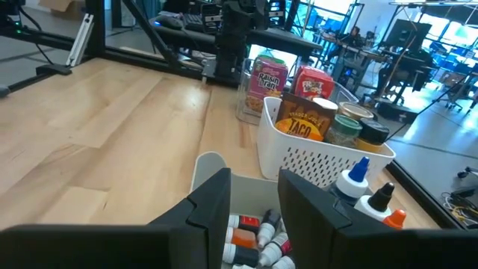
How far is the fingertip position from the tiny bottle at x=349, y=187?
16.4 cm.

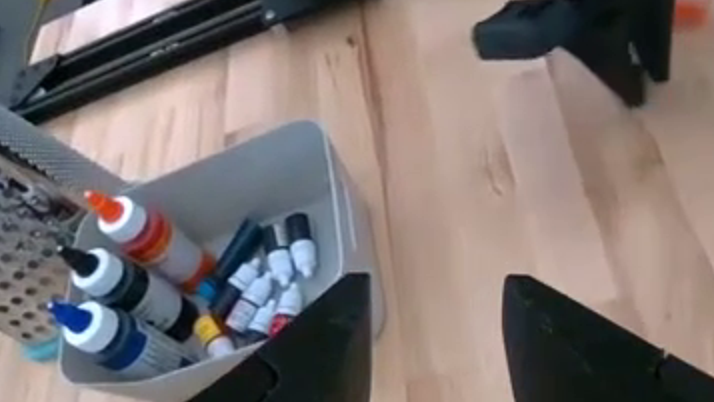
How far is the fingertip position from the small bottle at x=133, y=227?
35.4 cm.

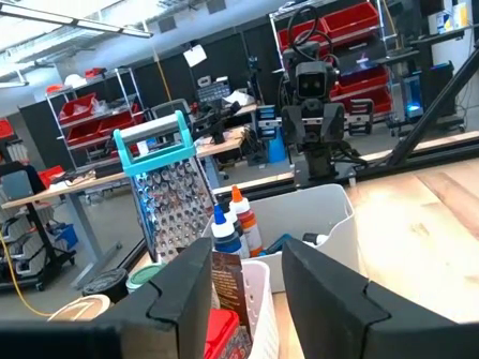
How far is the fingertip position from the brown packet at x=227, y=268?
19.2 cm.

